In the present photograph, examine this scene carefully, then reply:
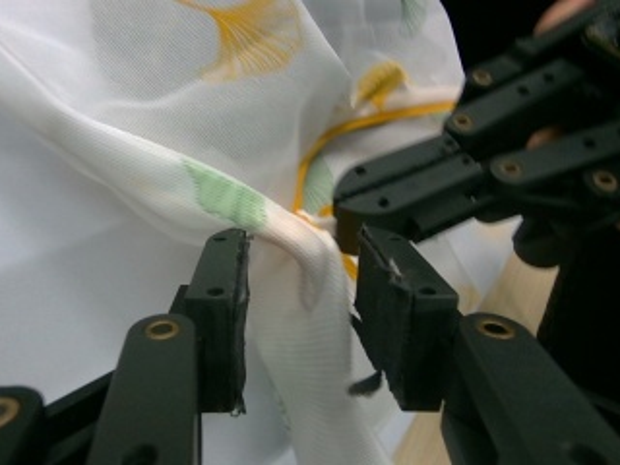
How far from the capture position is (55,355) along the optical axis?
121mm

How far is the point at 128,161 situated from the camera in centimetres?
10.8

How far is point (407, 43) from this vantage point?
0.25 metres

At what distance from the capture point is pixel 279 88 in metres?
0.18

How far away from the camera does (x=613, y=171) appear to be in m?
0.14

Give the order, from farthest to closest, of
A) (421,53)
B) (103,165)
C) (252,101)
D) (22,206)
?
(421,53) → (252,101) → (22,206) → (103,165)

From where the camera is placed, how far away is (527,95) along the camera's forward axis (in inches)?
5.92

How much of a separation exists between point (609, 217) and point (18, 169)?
7.99 inches

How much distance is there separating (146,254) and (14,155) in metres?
0.06

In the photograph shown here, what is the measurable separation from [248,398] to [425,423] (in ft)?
0.33

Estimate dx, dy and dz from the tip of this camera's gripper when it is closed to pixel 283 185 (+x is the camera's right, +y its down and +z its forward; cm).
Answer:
(-1.1, -2.9, 8.0)

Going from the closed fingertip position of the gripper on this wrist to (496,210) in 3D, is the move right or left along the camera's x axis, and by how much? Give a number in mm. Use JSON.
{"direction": "right", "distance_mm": 63}

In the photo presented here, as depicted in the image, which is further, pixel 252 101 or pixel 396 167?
pixel 252 101

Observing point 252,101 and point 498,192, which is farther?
point 252,101

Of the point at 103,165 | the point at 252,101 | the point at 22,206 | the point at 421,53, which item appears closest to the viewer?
the point at 103,165

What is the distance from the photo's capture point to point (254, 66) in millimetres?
174

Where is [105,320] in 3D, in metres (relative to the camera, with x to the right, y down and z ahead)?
(-0.069, 0.030, 0.135)

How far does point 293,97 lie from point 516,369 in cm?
15.0

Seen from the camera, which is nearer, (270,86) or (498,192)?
(498,192)

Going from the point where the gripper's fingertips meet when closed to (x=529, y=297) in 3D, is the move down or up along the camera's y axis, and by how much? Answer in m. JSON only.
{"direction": "down", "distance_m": 0.041}

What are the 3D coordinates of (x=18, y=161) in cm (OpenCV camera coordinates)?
(-10.7, -2.6, 14.4)

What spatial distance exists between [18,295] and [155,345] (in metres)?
0.09

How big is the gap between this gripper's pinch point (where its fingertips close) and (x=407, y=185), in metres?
0.04

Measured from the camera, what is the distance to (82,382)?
12.1 cm

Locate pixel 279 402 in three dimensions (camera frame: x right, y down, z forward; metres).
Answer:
(-0.011, 0.062, 0.153)

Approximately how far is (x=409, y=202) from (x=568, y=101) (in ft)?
0.25

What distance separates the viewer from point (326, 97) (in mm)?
195
